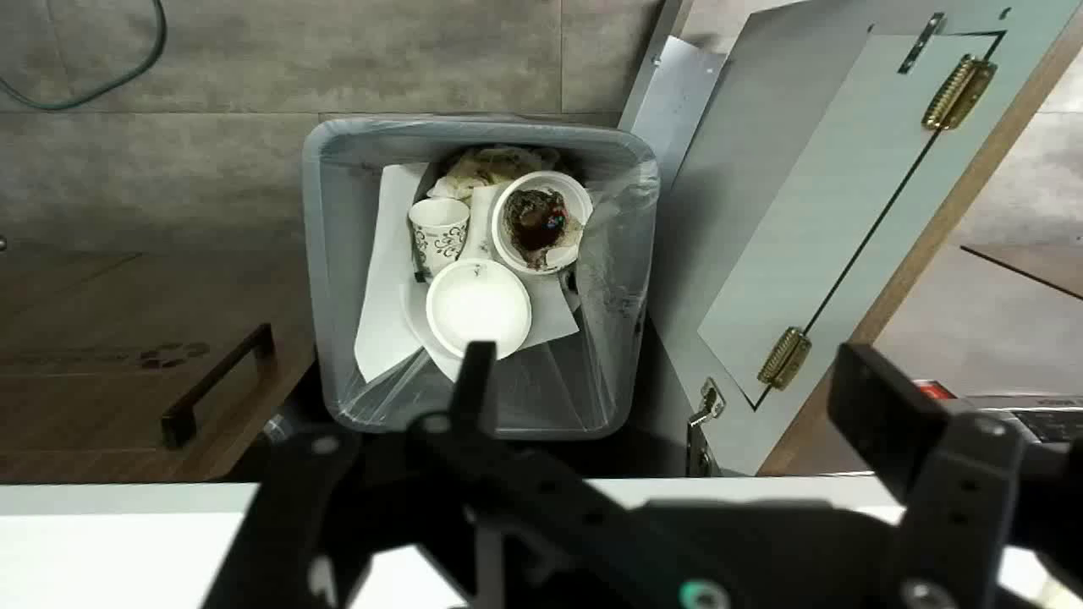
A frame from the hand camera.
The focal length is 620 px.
1. Is the patterned cup narrow enough for the jaws at an opening of 5 cm? Reply YES or NO.
NO
2. Work out the camera-relative left/right, up/down and forward/back move that takes the white bowl at (479,299) to the spot where the patterned cup at (437,214) is. Report lengths in cm.
left: 5.8, then up: 12.4, then back: 2.2
